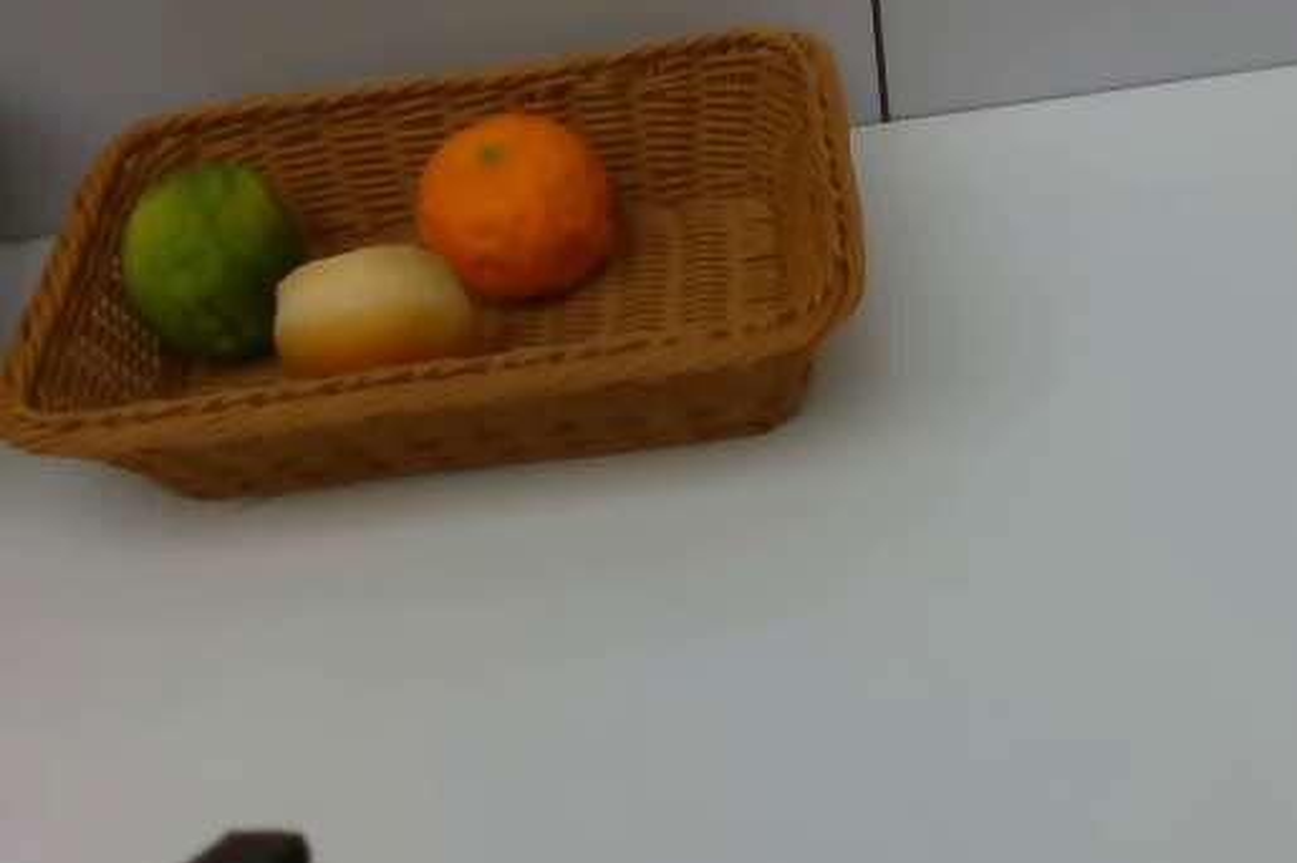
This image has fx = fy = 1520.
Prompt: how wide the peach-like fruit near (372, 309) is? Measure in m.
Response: 0.041 m

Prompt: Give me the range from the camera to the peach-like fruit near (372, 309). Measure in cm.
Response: 50.5 cm

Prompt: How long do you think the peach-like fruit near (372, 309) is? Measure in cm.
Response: 6.3 cm

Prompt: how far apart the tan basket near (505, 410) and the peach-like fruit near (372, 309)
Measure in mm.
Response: 54 mm

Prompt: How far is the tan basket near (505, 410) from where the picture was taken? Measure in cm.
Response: 50.9 cm

